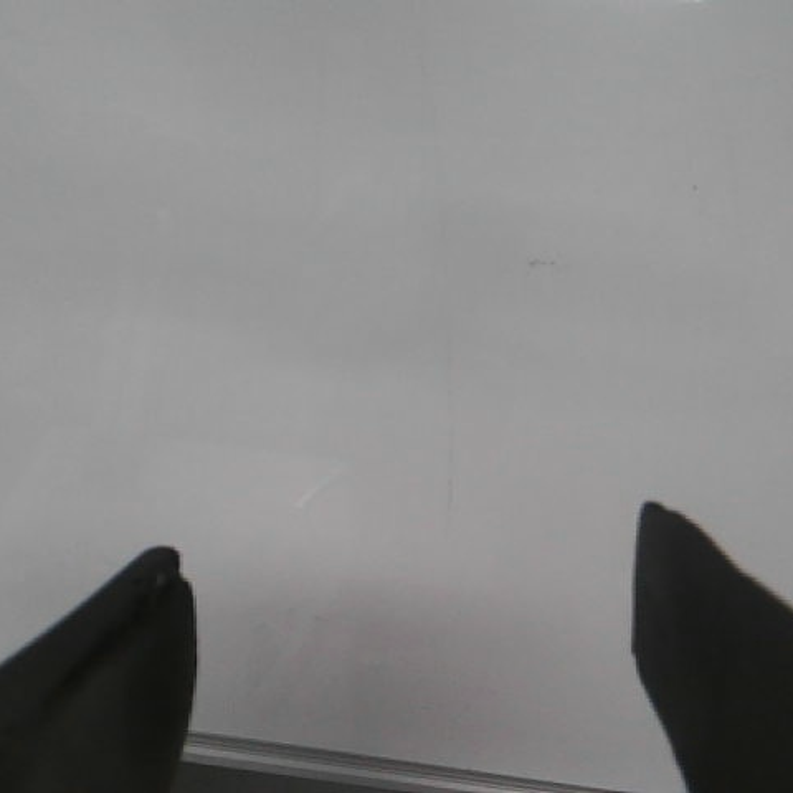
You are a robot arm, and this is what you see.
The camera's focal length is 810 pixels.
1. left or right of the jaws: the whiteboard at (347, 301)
From the hand's current position, the whiteboard is to the left.
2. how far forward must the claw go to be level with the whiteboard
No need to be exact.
Along where the gripper points, the separation between its tips and the whiteboard is 7 inches.
